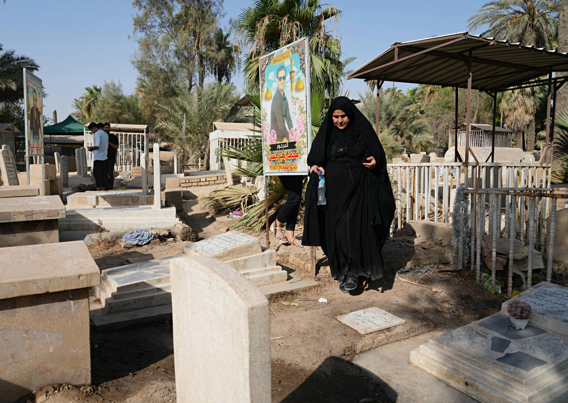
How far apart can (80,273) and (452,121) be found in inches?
1383

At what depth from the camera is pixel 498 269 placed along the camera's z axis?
4.50 metres

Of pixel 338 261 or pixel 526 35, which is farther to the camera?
pixel 526 35

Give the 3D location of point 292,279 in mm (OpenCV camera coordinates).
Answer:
(101, 917, 4891)

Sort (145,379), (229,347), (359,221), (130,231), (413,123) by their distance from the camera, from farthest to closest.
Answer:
1. (413,123)
2. (130,231)
3. (359,221)
4. (145,379)
5. (229,347)

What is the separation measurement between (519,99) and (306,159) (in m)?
29.0

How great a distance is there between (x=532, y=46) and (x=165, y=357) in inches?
258

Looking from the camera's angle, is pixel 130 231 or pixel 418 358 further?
pixel 130 231

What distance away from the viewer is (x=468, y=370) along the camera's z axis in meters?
2.65

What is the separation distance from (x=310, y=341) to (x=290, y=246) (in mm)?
2557

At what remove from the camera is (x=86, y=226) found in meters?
7.26

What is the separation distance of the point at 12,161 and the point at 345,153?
19.7 feet

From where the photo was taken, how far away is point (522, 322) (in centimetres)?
303

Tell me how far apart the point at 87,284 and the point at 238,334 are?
4.27 ft

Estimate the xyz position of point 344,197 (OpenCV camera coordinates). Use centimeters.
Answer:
(63, -4, 437)

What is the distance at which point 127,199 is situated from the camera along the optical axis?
28.0ft

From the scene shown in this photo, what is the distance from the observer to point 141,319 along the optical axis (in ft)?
12.2

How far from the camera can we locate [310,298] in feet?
14.6

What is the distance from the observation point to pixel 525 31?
25.1 metres

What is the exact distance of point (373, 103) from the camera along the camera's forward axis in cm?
2736

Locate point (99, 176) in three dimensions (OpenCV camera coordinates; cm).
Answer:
(-465, -63, 1044)

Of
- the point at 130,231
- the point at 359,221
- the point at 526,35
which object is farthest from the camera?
the point at 526,35

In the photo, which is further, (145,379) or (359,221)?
(359,221)
